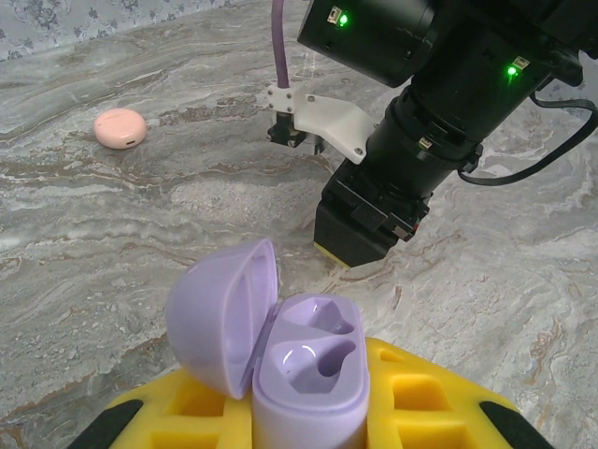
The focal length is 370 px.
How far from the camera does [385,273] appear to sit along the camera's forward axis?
0.319 meters

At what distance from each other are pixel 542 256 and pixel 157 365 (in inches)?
14.17

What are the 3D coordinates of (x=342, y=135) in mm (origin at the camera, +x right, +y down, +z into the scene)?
(28, -56, 228)

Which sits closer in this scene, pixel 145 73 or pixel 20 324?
pixel 20 324

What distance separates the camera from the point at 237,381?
0.061m

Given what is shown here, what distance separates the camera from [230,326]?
0.061 metres

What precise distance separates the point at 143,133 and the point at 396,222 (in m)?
0.278

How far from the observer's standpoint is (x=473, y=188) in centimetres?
40.7

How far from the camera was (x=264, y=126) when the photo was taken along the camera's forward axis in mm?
421

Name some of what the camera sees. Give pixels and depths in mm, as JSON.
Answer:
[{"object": "open lavender charging case", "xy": [308, 369], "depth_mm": 64}, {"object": "pink case", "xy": [121, 128], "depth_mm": 357}]

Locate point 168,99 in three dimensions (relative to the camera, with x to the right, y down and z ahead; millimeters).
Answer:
(-151, -147, 428)

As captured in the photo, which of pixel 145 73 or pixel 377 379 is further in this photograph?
pixel 145 73

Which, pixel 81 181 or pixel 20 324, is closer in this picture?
pixel 20 324

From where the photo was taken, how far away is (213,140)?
1.292ft

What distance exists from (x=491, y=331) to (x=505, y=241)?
10.8 centimetres

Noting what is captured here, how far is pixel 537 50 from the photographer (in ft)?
0.507

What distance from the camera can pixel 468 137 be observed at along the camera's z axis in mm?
190

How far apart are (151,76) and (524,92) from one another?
0.420m
